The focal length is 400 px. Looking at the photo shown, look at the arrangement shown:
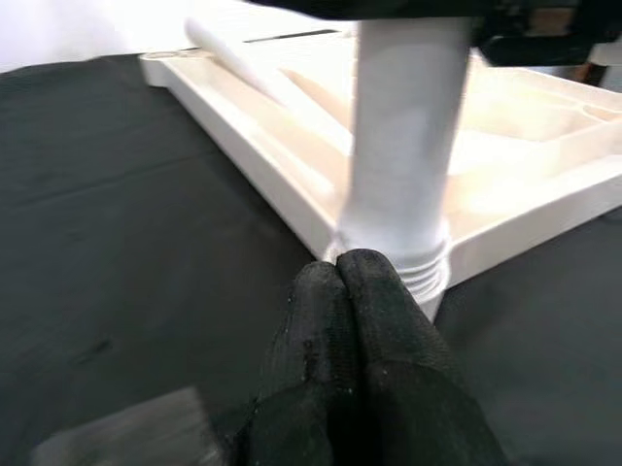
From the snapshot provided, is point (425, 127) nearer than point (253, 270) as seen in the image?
Yes

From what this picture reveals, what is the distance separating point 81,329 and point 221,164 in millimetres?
161

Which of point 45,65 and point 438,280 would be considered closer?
point 438,280

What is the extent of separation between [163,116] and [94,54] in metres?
0.281

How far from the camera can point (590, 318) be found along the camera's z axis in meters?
0.195

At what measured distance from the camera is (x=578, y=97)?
0.999 ft

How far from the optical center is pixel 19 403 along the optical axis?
15.0 centimetres

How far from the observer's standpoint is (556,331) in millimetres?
188

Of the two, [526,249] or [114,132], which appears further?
[114,132]

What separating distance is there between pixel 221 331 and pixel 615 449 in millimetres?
159

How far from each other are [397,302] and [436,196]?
3.31 inches

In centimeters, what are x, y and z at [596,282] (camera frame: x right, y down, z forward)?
(16.0, 2.6, 21.7)

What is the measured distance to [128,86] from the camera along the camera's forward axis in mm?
474

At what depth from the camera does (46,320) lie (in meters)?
0.182

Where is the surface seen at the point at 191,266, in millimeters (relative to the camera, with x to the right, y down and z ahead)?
(-63, 16, 211)

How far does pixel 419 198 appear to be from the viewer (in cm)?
14.2

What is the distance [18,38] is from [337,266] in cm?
61.3

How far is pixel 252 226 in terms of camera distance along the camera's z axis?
240mm

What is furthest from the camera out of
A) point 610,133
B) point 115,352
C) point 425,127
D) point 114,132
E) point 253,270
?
point 114,132

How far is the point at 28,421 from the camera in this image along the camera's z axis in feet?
0.472

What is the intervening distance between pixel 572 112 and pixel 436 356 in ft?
1.075

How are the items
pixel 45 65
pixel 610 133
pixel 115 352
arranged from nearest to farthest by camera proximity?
1. pixel 115 352
2. pixel 610 133
3. pixel 45 65

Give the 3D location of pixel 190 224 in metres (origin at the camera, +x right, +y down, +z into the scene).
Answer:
(-0.073, -0.007, 0.242)
